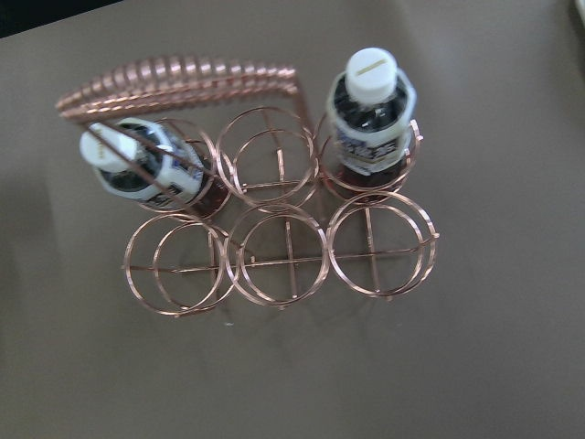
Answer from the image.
Confirm or deny: the cap at x=370, y=70 is wider than 1 centimetre.
(A) Yes (B) No
(A) Yes
